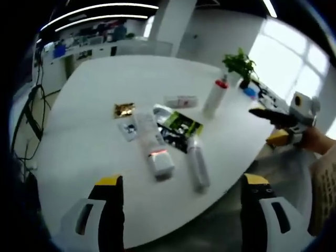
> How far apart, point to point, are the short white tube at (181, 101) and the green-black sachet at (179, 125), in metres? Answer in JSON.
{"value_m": 0.102}
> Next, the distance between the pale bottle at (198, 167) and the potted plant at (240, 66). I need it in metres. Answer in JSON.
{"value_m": 1.019}
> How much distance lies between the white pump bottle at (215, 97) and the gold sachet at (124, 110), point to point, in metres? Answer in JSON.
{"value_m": 0.270}
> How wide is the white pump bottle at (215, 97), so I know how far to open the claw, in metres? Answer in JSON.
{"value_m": 0.041}
